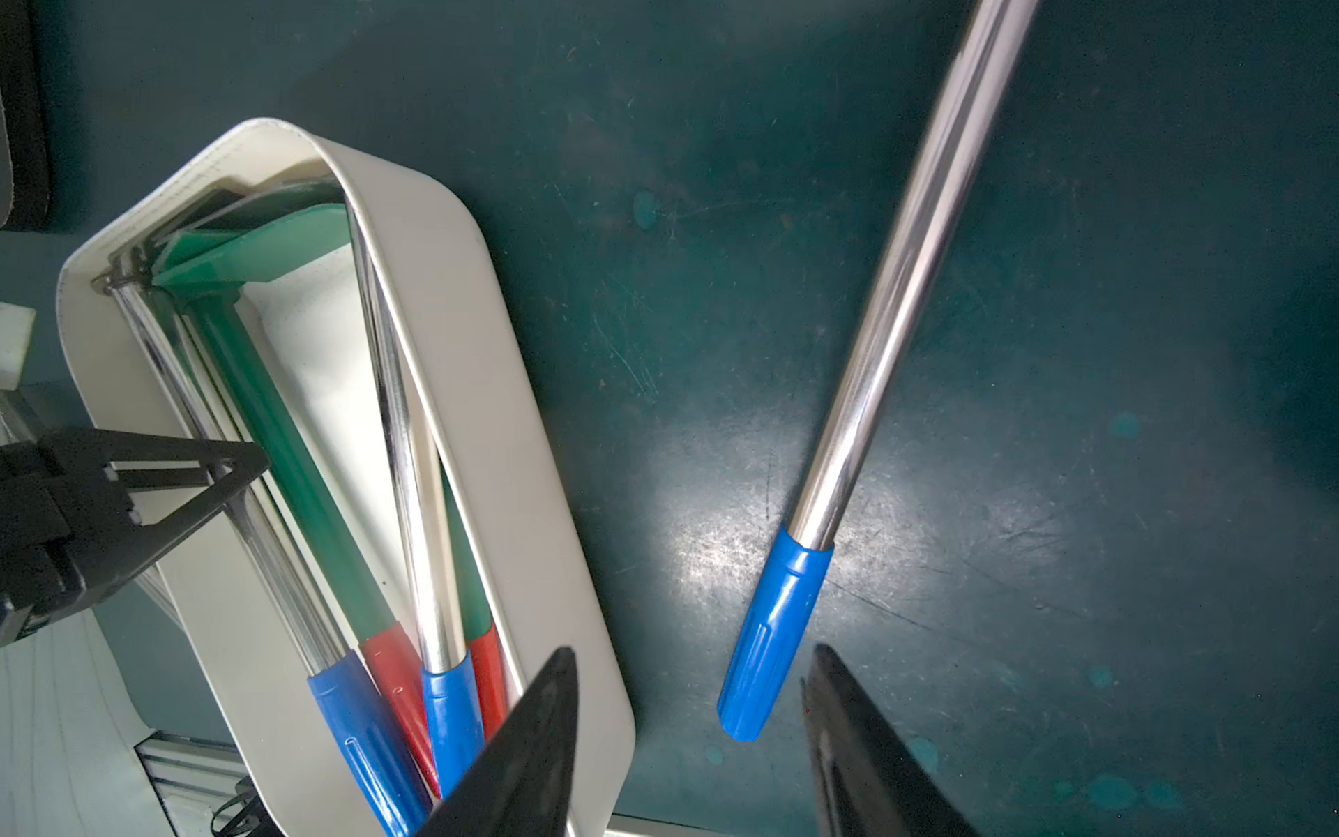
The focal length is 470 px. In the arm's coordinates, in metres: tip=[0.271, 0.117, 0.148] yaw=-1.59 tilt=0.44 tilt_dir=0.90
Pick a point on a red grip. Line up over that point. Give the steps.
Red grip: at (388, 652)
Where the gripper would land: (782, 467)
Offset right in the picture ≈ -0.244 m
Offset up in the picture ≈ -0.138 m
Picture right, in the arm's axes = (cos(yaw), sin(yaw)) = (cos(-1.59), sin(-1.59)) = (-0.019, -1.000)
Picture up, in the arm's axes = (-sin(yaw), cos(yaw)) = (1.000, -0.019)
Move = offset right × picture right + offset up × picture up = -0.244 × (-0.019, -1.000) + (-0.138) × (1.000, -0.019) = (-0.133, 0.247) m
Target = tip + move = (0.271, 0.117) + (-0.133, 0.247) = (0.138, 0.364) m
Length of the move = √((-0.133)² + 0.247²) = 0.281 m
Lined up to begin with (within 0.02 m)? 0.281 ≥ 0.02, so no
